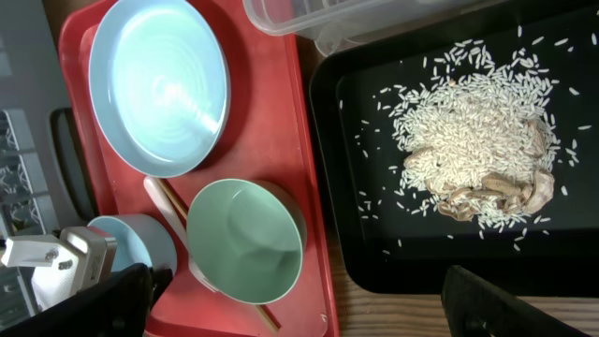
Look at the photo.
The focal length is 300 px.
distance from fingertips to the red tray @ 263,150:
0.211 m
claw tip to the green bowl @ 246,224 distance:
0.230 m
the black tray @ 547,271 horizontal side vs hand:
Right
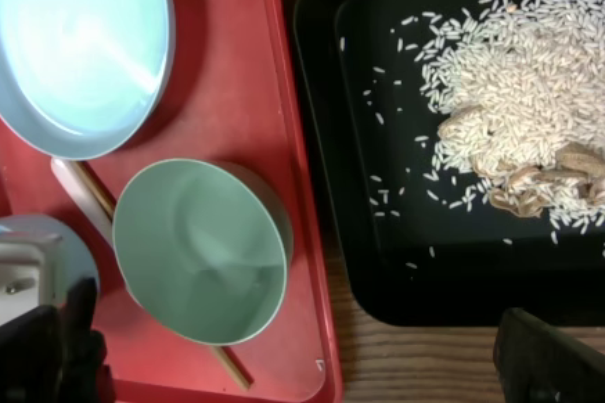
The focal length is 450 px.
distance from fingertips to the red tray @ 226,114:
0.210 m
claw tip to the green bowl @ 202,229 distance:
0.227 m
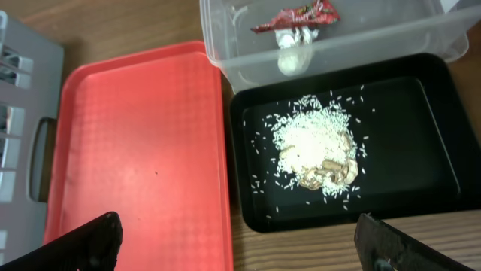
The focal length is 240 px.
distance from fingertips to the black tray @ 422,179:
0.304 m
claw tip to the red tray @ 139,160 distance:
0.333 m
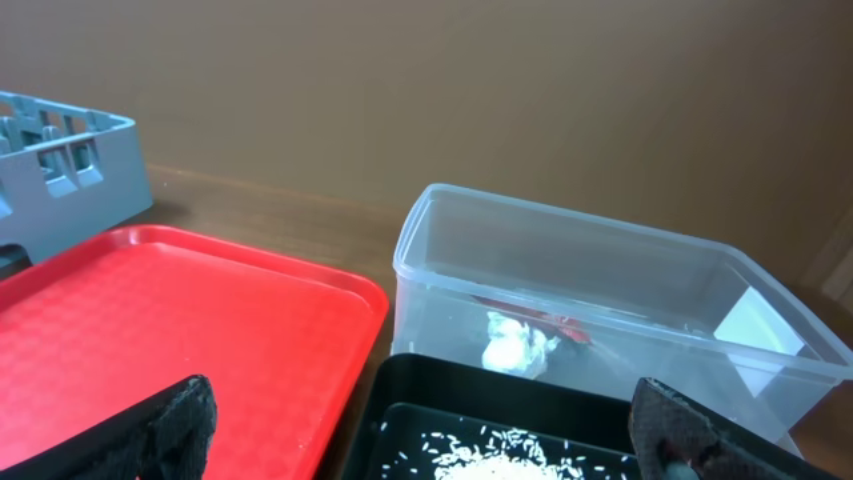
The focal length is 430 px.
distance from fingertips to the red tray @ 164,304:
0.357 m
claw tip to the black tray @ 440,398 distance:
0.236 m
